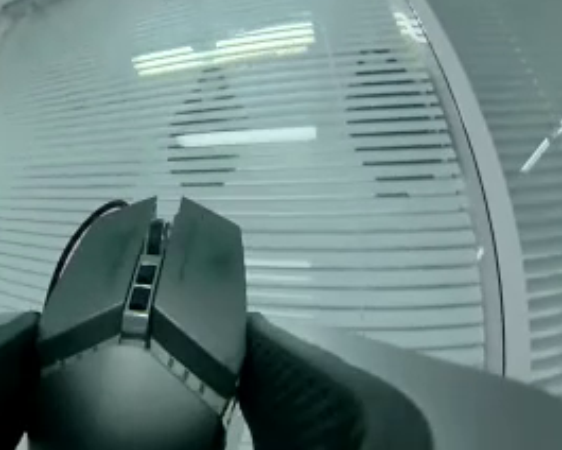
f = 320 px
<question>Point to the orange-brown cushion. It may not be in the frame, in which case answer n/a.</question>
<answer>n/a</answer>
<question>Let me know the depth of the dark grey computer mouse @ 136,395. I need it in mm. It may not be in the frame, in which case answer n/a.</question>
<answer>87 millimeters</answer>
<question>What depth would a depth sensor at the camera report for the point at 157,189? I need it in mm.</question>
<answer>517 millimeters</answer>
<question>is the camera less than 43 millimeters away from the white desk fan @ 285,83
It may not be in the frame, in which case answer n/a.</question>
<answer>n/a</answer>
